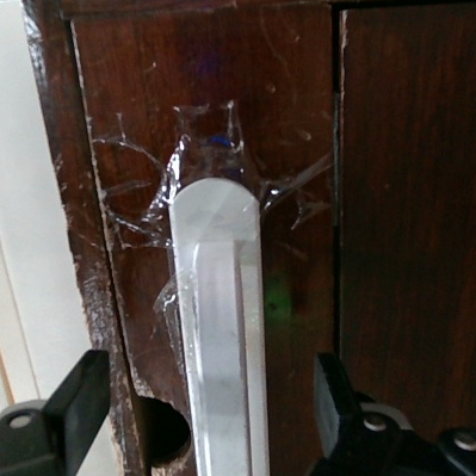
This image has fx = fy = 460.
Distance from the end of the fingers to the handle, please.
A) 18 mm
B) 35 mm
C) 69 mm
B
